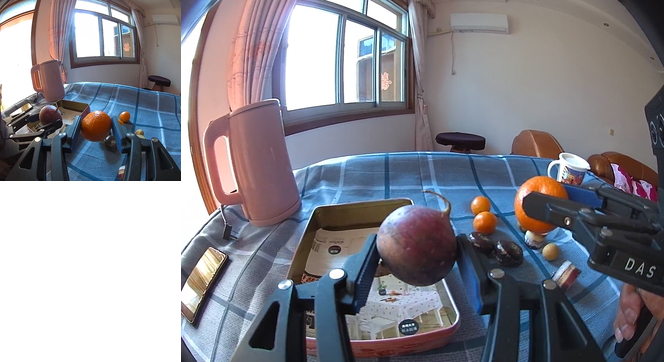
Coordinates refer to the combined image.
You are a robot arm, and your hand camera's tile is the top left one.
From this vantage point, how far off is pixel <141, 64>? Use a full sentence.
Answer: The image puts pixel <141, 64> at a depth of 195.2 centimeters.
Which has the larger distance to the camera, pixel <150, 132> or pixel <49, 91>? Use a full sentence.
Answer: In terms of distance to the camera, between pixel <150, 132> and pixel <49, 91> the larger belongs to pixel <49, 91>.
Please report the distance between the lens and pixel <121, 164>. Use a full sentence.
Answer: The camera sees pixel <121, 164> at a depth of 12.7 centimeters.
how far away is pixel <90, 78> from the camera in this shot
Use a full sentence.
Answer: The distance between the camera and pixel <90, 78> comes out to 141.3 centimeters.
